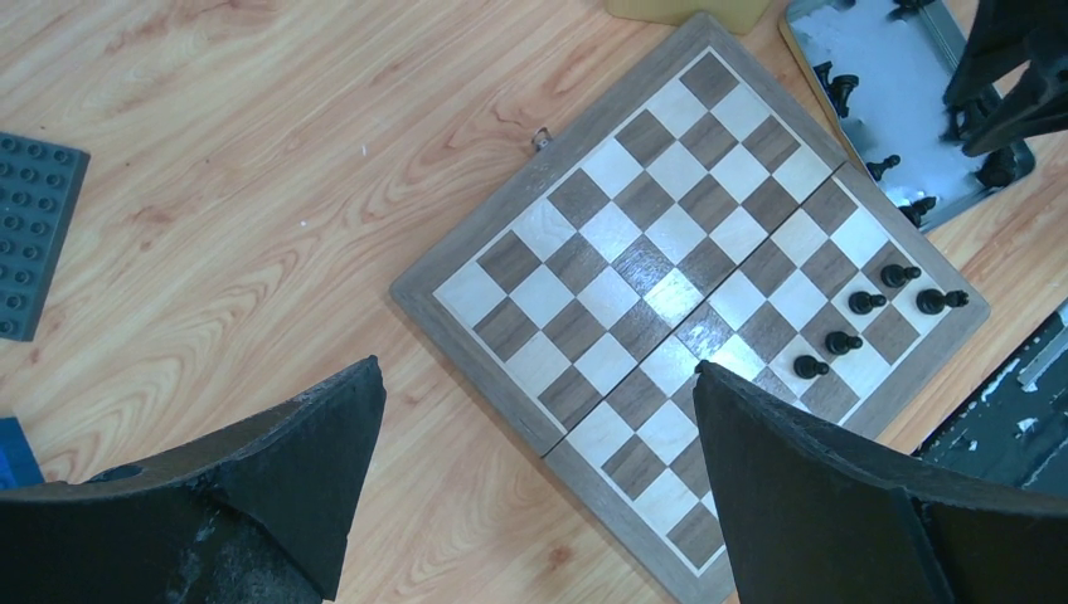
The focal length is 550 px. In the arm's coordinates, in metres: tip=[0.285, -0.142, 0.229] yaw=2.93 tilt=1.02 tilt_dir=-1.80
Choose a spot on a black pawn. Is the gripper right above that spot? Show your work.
Black pawn: at (810, 368)
Going straight down, the gripper lands at: (530, 374)
Error right in the image ≈ 0.180 m
Error up in the image ≈ 0.006 m
Image right, in the arm's axes = (cos(yaw), sin(yaw)) = (cos(2.93), sin(2.93)) = (-0.978, 0.210)
Image up, in the arm's axes = (-sin(yaw), cos(yaw)) = (-0.210, -0.978)
Move = error right × image right + error up × image up = 0.180 × (-0.978, 0.210) + 0.006 × (-0.210, -0.978) = (-0.177, 0.032) m
Target = tip + move = (0.285, -0.142) + (-0.177, 0.032) = (0.108, -0.110) m
Distance to move = √((-0.177)² + 0.032²) = 0.180 m
Lined up (within 0.02 m)? 0.180 ≥ 0.02, so no
